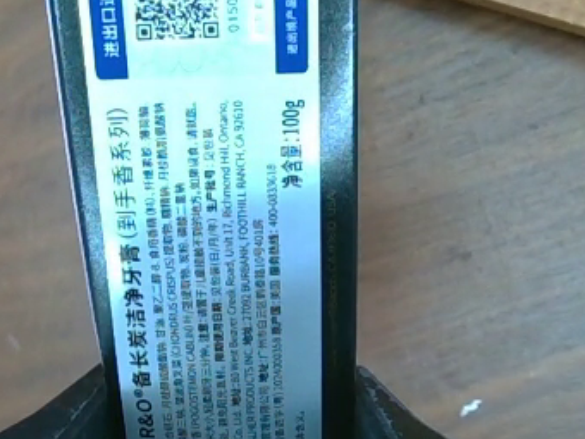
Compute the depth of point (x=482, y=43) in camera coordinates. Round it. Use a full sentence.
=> Point (x=482, y=43) has a depth from the camera of 22 centimeters.
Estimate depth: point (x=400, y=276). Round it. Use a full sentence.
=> Looking through the camera, point (x=400, y=276) is about 23 centimeters away.
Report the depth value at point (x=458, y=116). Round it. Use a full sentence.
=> Along the camera's viewing axis, point (x=458, y=116) is 23 centimeters out.
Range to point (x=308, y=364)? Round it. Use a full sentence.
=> The depth at point (x=308, y=364) is 12 centimeters.
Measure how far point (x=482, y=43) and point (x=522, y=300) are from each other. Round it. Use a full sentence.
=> Point (x=482, y=43) and point (x=522, y=300) are 9 centimeters apart.
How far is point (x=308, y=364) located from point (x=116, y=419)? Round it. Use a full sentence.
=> The direct distance between point (x=308, y=364) and point (x=116, y=419) works out to 4 centimeters.
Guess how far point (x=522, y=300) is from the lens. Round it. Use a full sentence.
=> The range from the camera to point (x=522, y=300) is 23 centimeters.
